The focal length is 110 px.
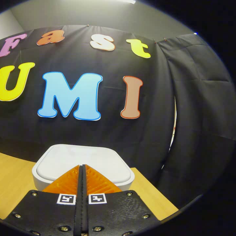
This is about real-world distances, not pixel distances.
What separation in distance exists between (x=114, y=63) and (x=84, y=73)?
0.21 meters

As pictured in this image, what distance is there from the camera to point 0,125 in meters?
0.32

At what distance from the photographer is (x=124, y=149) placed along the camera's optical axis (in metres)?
0.67

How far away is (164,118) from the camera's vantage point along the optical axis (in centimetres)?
72.6

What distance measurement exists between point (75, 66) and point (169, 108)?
707 mm

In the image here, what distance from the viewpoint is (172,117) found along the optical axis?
0.74m

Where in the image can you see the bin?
(77, 154)

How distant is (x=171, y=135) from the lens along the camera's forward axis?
0.75 meters

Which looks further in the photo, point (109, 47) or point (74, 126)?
point (109, 47)

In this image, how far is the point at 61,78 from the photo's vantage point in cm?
46.3

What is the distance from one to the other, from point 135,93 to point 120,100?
0.12 metres

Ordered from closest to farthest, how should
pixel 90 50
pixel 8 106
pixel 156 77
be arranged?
pixel 8 106 → pixel 90 50 → pixel 156 77

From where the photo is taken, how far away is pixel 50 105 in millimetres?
449

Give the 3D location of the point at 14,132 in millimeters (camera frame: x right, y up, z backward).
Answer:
(-582, -99, -373)

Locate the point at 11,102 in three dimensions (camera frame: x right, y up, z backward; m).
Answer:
(-0.589, 0.117, -0.352)

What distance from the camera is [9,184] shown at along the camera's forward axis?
0.16 m

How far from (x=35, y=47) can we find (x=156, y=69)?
902 millimetres
